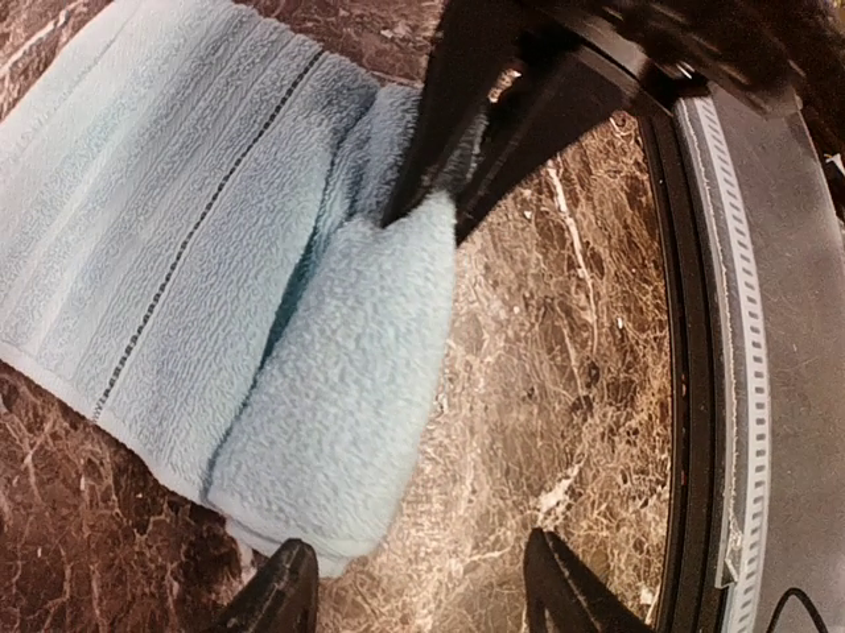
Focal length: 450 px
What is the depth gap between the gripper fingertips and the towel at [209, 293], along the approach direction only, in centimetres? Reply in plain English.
Estimated 5.6 cm.
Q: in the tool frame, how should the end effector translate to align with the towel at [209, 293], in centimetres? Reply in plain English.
The offset is 6.4 cm left and 4.2 cm up.
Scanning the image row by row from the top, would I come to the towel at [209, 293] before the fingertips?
Yes.
